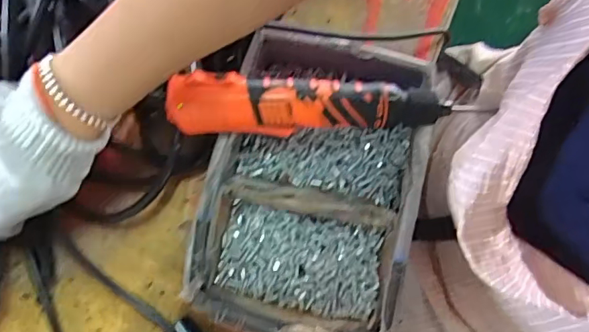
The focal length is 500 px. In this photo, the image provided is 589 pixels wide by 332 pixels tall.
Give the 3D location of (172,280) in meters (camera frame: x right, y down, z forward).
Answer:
(-0.111, 0.104, 0.461)

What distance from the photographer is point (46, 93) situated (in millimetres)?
324

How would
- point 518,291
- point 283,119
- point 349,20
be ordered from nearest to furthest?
point 518,291 → point 283,119 → point 349,20

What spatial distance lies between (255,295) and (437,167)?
22.6 cm

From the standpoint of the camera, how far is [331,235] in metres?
0.44

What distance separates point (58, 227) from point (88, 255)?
36 mm

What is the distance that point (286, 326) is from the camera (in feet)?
1.30

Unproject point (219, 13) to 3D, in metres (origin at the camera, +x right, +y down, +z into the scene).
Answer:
(-0.047, -0.097, 0.319)

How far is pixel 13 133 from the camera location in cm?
33.8

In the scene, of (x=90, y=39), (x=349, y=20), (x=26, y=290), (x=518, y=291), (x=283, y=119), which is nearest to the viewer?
(x=518, y=291)

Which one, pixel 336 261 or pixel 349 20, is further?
pixel 349 20

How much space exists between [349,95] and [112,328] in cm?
29.2

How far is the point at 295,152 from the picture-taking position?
1.560 ft

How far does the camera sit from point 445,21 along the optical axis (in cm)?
52.6

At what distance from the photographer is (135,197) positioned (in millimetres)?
472

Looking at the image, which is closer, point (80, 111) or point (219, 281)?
point (80, 111)

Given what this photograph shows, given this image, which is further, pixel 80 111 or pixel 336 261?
pixel 336 261

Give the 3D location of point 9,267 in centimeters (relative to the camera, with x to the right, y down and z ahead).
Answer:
(-25.5, 9.1, 46.2)

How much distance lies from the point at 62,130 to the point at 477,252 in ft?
0.91

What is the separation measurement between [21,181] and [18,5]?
0.14 meters

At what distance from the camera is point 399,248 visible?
0.41 metres

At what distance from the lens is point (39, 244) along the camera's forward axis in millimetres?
453
